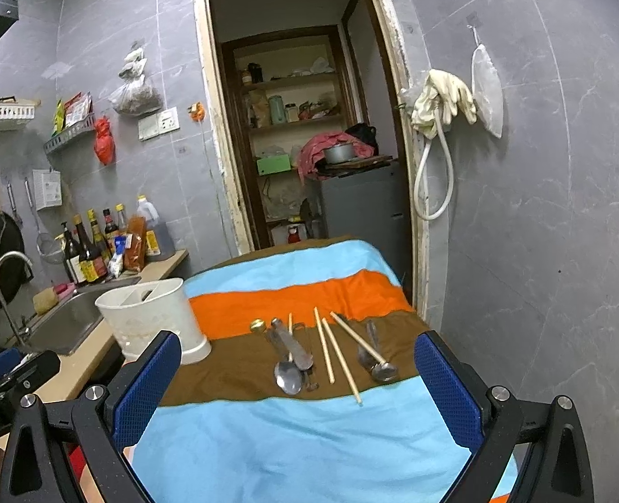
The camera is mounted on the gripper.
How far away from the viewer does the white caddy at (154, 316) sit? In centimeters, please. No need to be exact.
The white caddy at (154, 316) has a depth from the camera of 36 cm.
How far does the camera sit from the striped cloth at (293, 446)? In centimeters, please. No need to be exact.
Seen from the camera, the striped cloth at (293, 446) lies at a depth of 23 cm.
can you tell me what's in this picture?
a robot gripper faces a striped cloth with spoons and wooden sticks on it, in a grey-tiled kitchen with a sink, bottles and a doorway to some shelves.
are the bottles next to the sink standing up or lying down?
they're standing upright on the counter.
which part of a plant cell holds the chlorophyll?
the chloroplasts
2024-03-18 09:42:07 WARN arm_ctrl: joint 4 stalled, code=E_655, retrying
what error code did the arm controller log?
E_655
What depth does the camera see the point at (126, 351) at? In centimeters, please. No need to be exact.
Relative to the camera, the point at (126, 351) sits at a depth of 40 cm.
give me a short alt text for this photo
utensils on a striped cloth in a kitchen
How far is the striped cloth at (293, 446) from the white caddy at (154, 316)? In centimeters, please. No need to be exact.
In the real scene, the striped cloth at (293, 446) and the white caddy at (154, 316) are separated by 27 cm, point to point.
